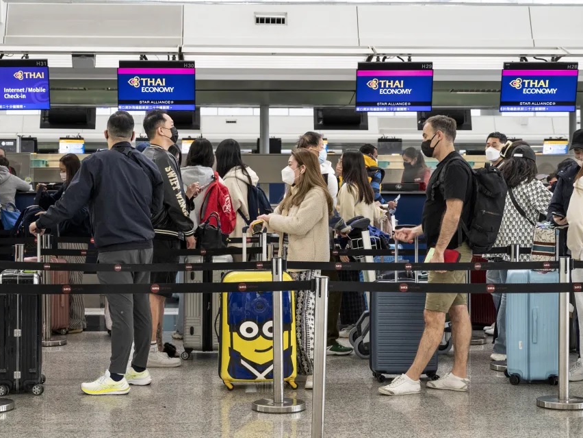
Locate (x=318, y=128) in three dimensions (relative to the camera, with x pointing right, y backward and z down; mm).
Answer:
(557, -16044, -1859)

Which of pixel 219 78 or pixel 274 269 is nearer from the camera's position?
pixel 274 269

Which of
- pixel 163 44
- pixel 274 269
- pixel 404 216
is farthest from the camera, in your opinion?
pixel 163 44

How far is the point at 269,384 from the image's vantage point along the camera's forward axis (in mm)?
4950

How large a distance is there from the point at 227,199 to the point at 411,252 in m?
1.47

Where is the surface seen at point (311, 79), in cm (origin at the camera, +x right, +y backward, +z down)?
(33, -1255, -224)

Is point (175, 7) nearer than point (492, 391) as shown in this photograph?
No

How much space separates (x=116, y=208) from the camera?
460 cm

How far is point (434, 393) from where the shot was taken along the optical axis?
15.5 feet

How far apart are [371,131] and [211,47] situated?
31.6 feet

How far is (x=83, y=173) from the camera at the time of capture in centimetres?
457

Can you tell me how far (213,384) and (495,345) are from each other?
2.19m

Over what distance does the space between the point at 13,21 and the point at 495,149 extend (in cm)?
853

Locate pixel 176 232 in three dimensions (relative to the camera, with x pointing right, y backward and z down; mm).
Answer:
(-818, -5536, 97)

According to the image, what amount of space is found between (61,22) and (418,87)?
557cm

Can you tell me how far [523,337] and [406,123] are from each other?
54.1 feet

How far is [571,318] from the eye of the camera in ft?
20.1

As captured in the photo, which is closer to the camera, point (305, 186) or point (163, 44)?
point (305, 186)

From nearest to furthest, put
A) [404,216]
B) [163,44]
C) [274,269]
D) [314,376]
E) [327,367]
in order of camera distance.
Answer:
[314,376] < [274,269] < [327,367] < [404,216] < [163,44]

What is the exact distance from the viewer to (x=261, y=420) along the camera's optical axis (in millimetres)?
4024

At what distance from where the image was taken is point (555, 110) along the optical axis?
37.3ft

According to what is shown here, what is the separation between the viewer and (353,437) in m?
3.72

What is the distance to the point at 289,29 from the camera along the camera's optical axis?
1241cm
